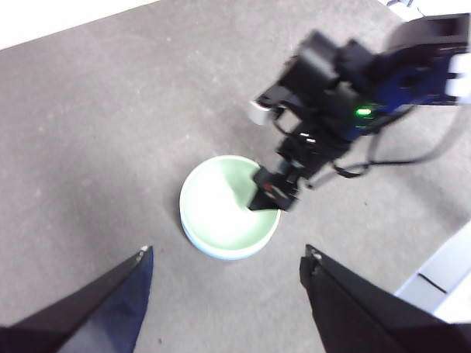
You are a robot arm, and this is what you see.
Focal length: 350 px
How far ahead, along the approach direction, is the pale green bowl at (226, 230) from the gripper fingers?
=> 355 millimetres.
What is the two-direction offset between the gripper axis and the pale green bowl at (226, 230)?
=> 2 millimetres left; 175 millimetres down.
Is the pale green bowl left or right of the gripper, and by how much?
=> 2 millimetres left.
